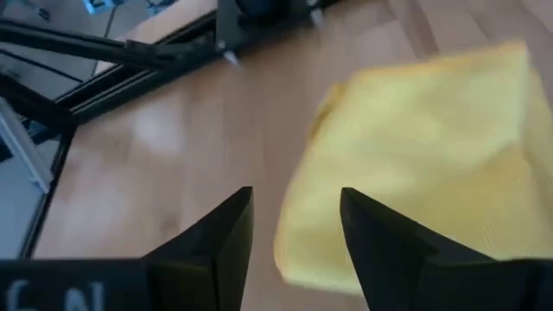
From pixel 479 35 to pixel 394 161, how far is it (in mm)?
124

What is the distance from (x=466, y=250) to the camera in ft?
0.20

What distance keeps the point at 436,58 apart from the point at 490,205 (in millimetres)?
123

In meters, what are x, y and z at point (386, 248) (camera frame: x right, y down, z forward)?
(0.029, 0.024, 0.072)

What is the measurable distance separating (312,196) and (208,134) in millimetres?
153

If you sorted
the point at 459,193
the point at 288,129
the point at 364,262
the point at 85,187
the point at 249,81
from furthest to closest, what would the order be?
the point at 85,187 → the point at 249,81 → the point at 288,129 → the point at 459,193 → the point at 364,262

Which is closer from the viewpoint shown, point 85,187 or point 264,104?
point 264,104

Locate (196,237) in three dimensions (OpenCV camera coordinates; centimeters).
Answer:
(-1.8, 1.9, 6.5)

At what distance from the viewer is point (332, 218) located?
17.9 cm

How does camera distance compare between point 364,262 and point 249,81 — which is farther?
point 249,81

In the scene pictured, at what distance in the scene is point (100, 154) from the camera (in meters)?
0.38

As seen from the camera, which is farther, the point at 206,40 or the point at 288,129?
the point at 206,40

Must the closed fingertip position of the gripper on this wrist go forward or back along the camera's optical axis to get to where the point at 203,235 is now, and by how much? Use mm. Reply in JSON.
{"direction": "back", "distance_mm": 43}

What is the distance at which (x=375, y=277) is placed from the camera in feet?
0.26

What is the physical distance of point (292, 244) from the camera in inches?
7.21

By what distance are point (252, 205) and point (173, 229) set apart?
20.2 centimetres

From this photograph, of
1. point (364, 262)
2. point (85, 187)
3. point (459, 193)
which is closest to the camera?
point (364, 262)

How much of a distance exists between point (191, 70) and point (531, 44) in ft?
1.10

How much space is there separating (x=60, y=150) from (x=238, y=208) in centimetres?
46.8

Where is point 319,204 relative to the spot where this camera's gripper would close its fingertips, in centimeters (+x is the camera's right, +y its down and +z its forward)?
(1.9, 1.3, 7.6)

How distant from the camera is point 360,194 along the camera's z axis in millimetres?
96

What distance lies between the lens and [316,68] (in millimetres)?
266

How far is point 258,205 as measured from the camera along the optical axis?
0.763ft

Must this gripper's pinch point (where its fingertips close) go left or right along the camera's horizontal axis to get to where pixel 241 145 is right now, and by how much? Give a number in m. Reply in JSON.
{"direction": "left", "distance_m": 0.043}

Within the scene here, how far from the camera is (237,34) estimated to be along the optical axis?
315 millimetres

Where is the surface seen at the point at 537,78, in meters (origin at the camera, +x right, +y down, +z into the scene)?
(0.164, -0.049, 0.172)

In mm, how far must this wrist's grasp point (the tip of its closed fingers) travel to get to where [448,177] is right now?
103
